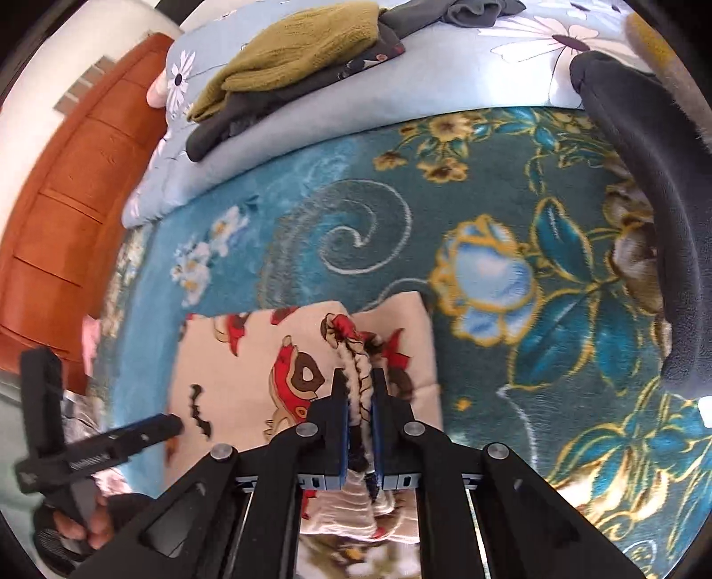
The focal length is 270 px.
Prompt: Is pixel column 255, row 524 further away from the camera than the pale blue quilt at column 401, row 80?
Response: no

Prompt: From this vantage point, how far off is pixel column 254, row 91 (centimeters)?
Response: 27.5 centimeters

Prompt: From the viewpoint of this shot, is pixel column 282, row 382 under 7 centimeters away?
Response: no

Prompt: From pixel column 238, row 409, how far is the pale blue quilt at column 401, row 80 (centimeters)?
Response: 31.6 centimeters

